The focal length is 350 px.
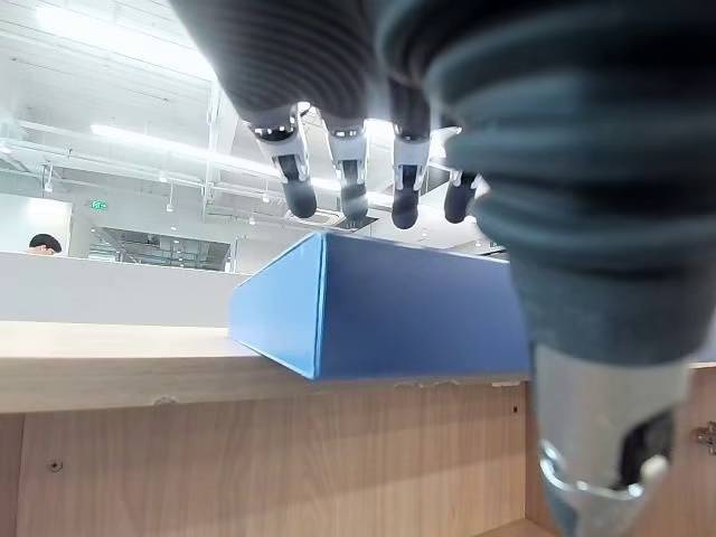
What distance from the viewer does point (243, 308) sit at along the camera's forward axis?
179 millimetres

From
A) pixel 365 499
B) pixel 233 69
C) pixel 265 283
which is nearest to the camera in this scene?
pixel 233 69

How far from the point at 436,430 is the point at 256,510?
0.667 ft

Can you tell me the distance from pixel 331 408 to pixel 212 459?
0.350ft

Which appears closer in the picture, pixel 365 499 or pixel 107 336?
pixel 107 336

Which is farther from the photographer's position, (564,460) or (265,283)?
(265,283)

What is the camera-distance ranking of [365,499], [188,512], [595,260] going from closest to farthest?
1. [595,260]
2. [188,512]
3. [365,499]

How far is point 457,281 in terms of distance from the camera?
0.114 meters

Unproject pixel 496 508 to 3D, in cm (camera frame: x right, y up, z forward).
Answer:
(16.2, -27.3, 43.9)

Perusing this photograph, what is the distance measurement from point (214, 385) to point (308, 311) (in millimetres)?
44

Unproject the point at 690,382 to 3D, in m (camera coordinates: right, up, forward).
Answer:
(0.323, -0.092, 0.349)

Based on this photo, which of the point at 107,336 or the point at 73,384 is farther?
the point at 107,336

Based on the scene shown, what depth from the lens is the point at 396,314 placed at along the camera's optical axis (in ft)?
0.329

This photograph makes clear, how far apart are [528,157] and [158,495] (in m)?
0.323

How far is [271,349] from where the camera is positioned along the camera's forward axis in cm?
11.7

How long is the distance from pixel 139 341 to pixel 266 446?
7.79 inches

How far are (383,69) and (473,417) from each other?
0.429 metres

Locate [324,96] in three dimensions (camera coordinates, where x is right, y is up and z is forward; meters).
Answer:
(-0.010, 0.046, 0.084)

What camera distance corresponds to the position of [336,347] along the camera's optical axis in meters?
0.089

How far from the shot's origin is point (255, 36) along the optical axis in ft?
0.222

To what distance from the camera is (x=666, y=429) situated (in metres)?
0.061

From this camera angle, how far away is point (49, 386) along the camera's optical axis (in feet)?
0.306

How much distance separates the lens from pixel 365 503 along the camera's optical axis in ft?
1.142
